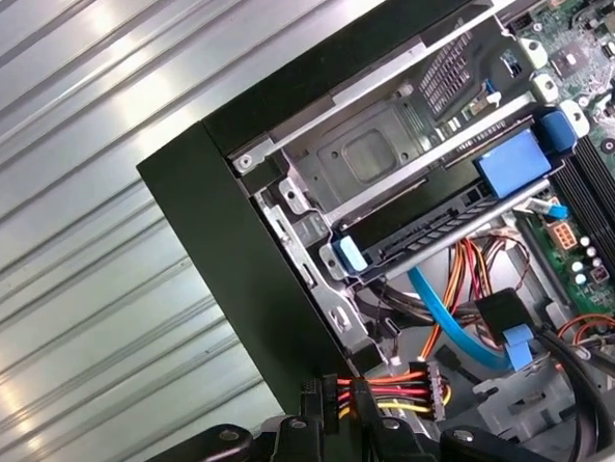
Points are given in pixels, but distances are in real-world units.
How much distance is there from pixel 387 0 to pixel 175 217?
4.94 inches

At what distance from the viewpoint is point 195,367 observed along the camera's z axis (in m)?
0.36

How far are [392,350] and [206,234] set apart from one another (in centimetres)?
22.1

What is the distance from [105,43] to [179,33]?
6.7 centimetres

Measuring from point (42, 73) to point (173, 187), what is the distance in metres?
0.28

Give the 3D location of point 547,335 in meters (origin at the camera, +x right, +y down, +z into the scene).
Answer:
(0.163, 0.071, 0.275)

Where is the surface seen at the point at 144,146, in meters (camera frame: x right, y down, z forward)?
(-0.142, -0.073, 0.357)

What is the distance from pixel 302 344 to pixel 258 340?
0.062ft

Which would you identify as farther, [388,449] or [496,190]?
[496,190]

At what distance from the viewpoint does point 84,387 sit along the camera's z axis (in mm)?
365

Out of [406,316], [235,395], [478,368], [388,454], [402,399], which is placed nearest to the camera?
[388,454]

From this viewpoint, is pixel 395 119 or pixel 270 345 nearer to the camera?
pixel 270 345

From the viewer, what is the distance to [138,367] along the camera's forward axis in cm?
36.1

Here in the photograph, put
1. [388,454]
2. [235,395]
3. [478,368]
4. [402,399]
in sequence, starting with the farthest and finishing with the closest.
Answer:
[235,395]
[478,368]
[402,399]
[388,454]

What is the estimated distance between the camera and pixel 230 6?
0.35 m

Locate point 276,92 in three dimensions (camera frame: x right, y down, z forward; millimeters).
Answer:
(-13, -57, 171)

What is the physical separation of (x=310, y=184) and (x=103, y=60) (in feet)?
0.69

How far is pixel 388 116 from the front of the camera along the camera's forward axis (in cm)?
33.4

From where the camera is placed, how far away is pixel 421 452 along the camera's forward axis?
3.64 inches

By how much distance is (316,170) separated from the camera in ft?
1.11

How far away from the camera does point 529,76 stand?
181mm

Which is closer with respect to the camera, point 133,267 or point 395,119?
point 395,119

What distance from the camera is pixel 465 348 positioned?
0.684ft
